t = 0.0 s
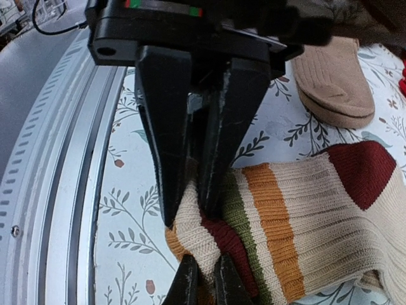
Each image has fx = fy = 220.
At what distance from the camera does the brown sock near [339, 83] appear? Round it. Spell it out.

sixteen centimetres

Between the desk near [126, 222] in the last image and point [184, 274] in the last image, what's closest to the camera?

point [184, 274] in the last image

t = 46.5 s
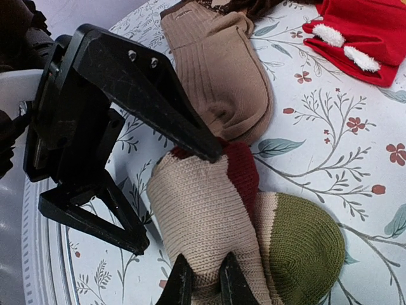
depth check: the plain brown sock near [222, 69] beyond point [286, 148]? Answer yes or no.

yes

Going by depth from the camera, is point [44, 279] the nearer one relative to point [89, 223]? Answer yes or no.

no

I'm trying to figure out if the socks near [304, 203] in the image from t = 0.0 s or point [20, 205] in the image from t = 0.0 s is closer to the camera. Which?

the socks near [304, 203] in the image from t = 0.0 s

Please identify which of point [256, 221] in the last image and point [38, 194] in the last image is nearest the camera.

point [256, 221] in the last image

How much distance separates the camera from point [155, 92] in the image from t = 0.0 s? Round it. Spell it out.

seven centimetres

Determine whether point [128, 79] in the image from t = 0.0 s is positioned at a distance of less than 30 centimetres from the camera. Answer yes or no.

yes

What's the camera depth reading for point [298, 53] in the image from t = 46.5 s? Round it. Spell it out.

seventeen centimetres

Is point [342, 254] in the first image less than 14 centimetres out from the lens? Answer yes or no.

yes

